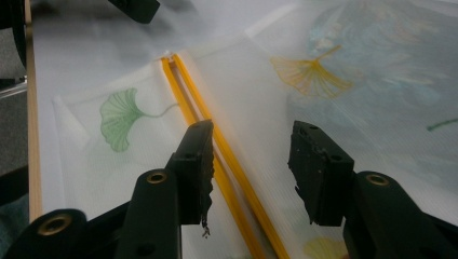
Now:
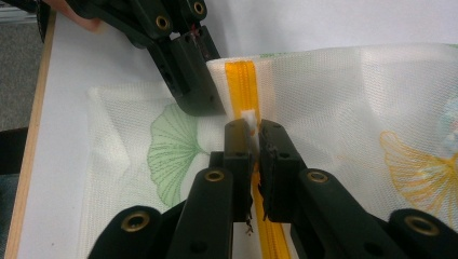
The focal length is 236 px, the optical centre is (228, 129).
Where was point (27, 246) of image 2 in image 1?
[47, 195]
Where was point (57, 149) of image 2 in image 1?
[55, 133]
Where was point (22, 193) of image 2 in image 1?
[35, 166]
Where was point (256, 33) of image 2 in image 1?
[185, 29]
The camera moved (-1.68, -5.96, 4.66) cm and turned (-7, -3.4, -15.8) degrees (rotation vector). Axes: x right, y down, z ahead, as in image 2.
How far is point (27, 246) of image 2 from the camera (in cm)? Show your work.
In image 1: (47, 195)
Lens distortion: small
With the camera's turn undone = (47, 195) rotated by (7, 3.4, 15.8) degrees = (64, 117)
Disparity in y = 117 - 246 = -129 px
Pixels from centre = 117 - 129 = -12 px
Depth = (focal length × move down - pixels from centre × move ahead) / disparity = (236 × (-5.96) - (-12) × 4.66) / (-129) = (-1406.56 - (-55.92)) / (-129) = -1350.64 / (-129) = 10.5 cm
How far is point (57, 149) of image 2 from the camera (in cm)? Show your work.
In image 1: (55, 133)
Lens distortion: small
With the camera's turn undone = (55, 133) rotated by (7, 3.4, 15.8) degrees = (82, 60)
Disparity in y = 60 - 149 = -89 px
Pixels from centre = 60 - 129 = -69 px
Depth = (focal length × move down - pixels from centre × move ahead) / disparity = (236 × (-5.96) - (-69) × 4.66) / (-89) = (-1406.56 - (-321.54)) / (-89) = -1085.02 / (-89) = 12.2 cm
